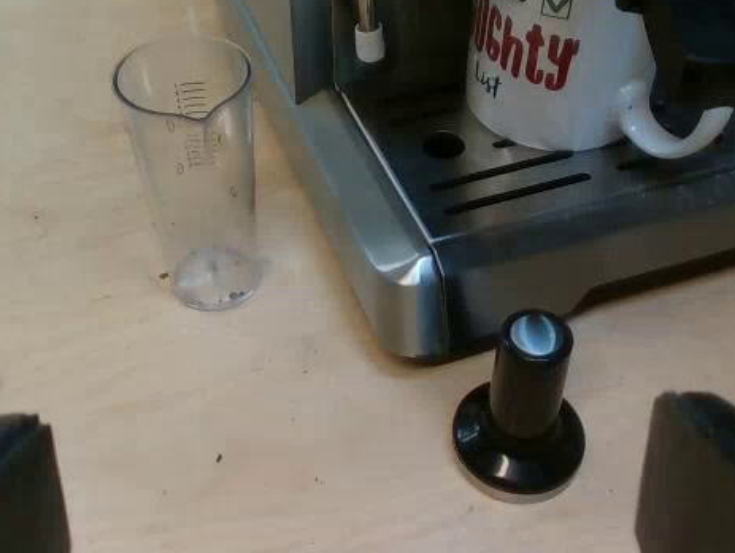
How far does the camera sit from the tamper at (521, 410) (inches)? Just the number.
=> 13.5
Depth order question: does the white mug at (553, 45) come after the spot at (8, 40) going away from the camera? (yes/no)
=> no
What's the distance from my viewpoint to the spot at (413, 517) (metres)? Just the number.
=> 0.358
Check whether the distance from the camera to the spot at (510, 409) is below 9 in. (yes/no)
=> no
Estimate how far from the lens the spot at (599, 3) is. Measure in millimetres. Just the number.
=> 360
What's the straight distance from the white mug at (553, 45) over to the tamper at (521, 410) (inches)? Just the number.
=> 5.5
